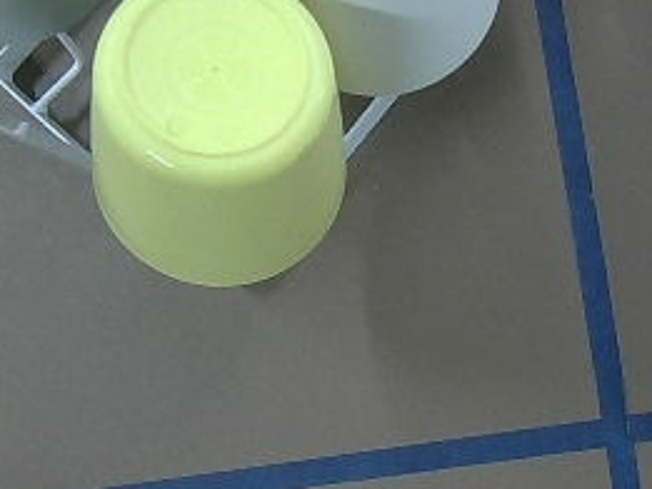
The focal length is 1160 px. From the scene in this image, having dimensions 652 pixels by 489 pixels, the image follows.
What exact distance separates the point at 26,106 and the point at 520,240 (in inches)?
7.71

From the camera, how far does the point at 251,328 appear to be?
0.44 metres

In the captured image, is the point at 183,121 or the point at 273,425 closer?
the point at 183,121

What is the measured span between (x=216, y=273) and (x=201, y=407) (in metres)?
0.11

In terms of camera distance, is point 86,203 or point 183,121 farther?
point 86,203

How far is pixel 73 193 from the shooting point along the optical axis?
0.46 meters

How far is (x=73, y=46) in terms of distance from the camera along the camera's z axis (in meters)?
0.45

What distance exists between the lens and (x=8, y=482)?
450 millimetres

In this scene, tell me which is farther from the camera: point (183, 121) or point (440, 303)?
point (440, 303)

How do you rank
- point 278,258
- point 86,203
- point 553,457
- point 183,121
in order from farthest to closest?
point 86,203 → point 553,457 → point 278,258 → point 183,121

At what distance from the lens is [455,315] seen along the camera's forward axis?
0.42 meters

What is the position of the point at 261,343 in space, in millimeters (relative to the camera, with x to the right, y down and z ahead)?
(-24, 36, 434)

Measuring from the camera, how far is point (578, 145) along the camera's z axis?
415 mm

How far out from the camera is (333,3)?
0.30m

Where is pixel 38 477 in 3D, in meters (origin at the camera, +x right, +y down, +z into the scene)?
(-0.106, 0.087, 0.448)

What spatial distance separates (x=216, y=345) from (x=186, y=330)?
0.043 feet

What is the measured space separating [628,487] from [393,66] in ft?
0.56

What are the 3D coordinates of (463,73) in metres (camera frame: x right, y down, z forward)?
(0.051, -0.064, 0.431)

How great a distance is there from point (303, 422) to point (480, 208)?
10.1 cm

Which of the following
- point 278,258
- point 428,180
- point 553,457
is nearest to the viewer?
point 278,258

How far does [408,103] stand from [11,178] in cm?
15.8

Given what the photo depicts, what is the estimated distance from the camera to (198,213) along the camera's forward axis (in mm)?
297

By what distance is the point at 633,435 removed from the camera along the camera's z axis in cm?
39.6
